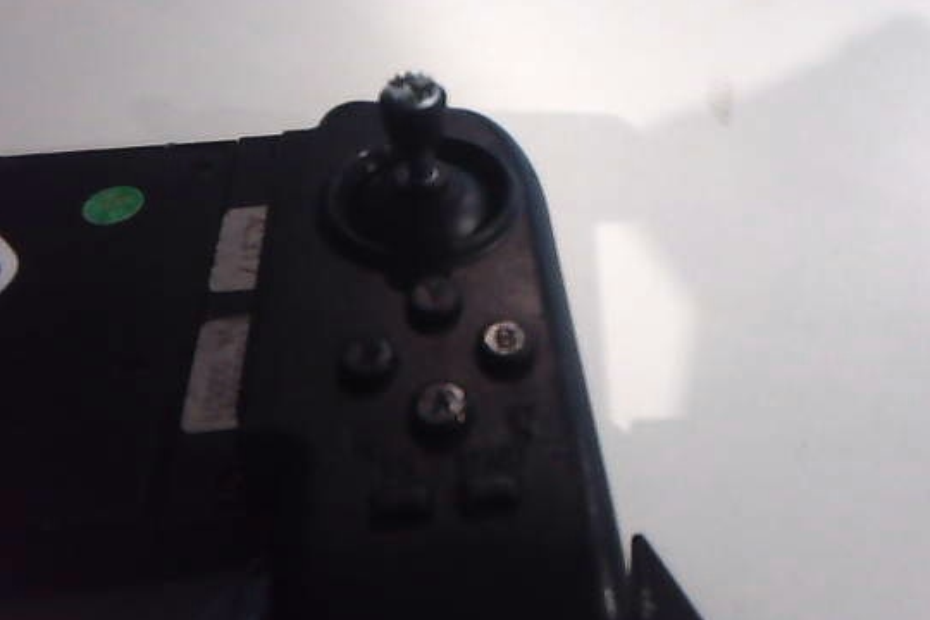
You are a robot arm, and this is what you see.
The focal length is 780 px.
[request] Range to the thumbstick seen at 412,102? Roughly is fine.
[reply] 4 in
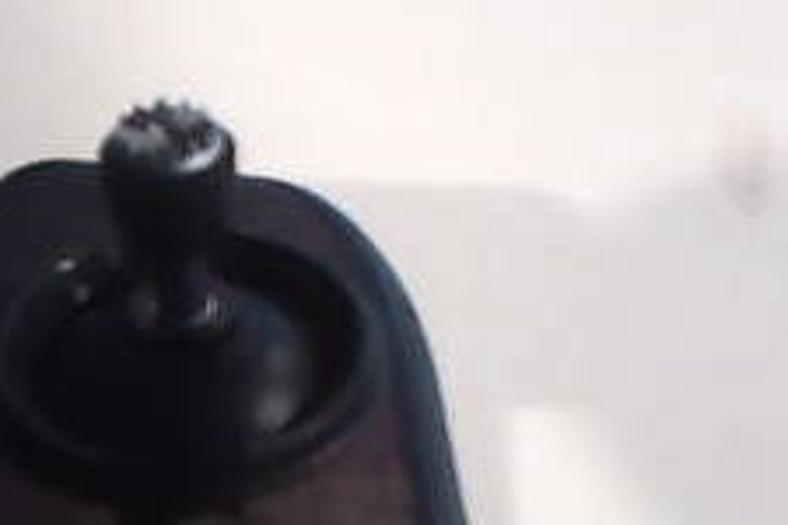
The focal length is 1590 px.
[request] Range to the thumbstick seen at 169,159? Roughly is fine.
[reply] 4 in
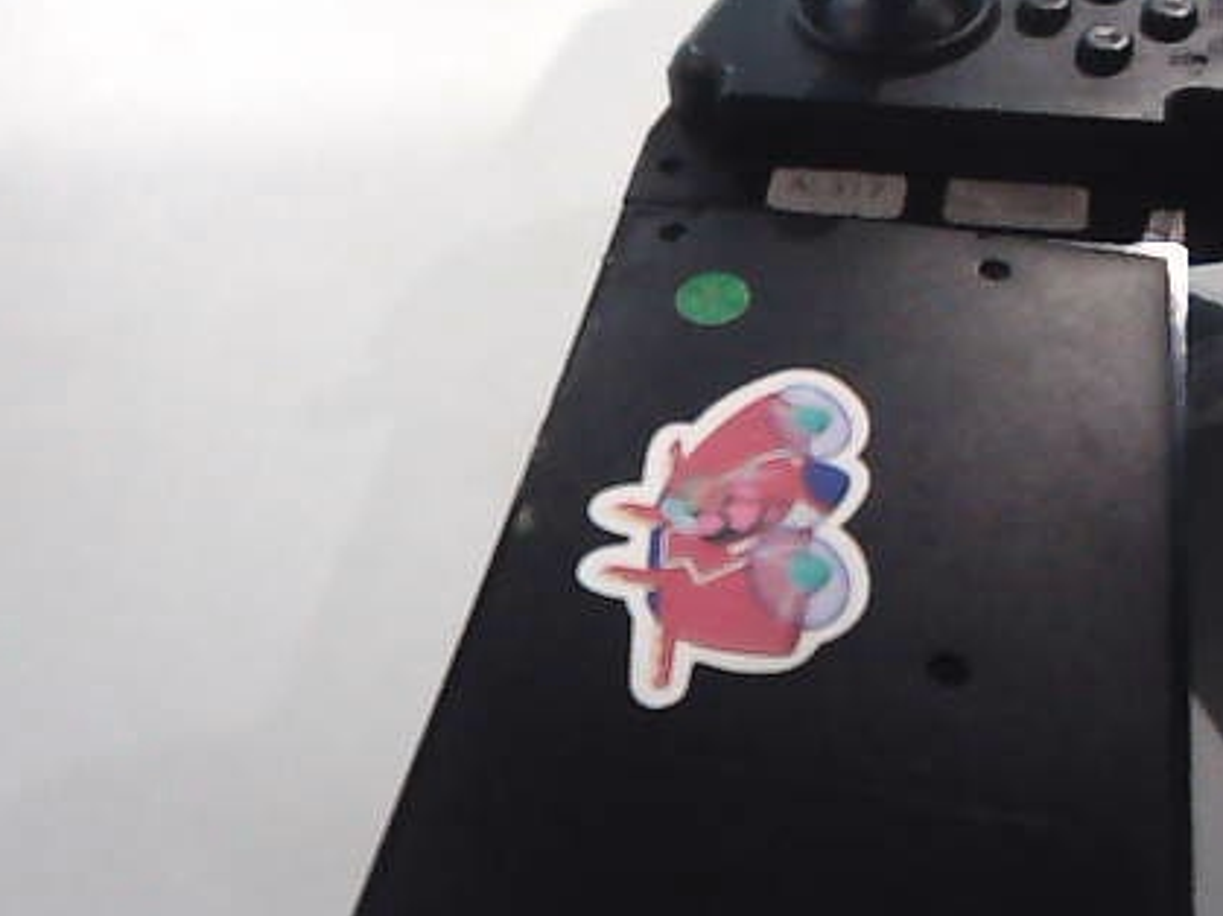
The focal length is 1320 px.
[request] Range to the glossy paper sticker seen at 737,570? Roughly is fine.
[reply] 6 in
